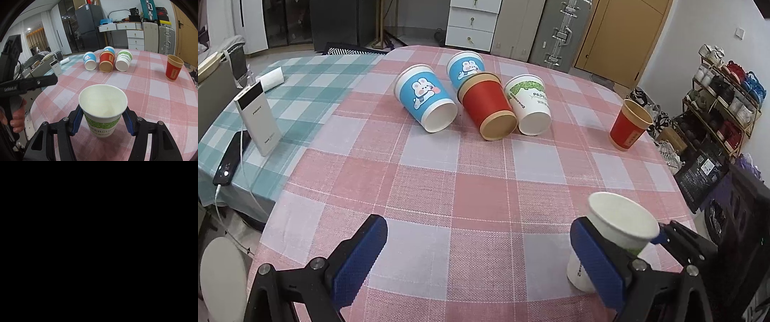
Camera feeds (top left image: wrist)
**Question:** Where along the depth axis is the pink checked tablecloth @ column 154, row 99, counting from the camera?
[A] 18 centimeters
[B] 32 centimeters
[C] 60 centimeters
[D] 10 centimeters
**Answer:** A

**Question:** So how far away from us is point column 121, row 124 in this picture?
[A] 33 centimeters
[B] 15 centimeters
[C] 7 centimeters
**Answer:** B

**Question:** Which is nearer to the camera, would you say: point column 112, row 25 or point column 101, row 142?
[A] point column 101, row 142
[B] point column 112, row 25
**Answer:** A

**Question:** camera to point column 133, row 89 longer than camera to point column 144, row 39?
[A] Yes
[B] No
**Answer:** B

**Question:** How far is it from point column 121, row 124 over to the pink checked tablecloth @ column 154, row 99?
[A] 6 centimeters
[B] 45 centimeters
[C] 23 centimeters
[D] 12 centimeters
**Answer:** D

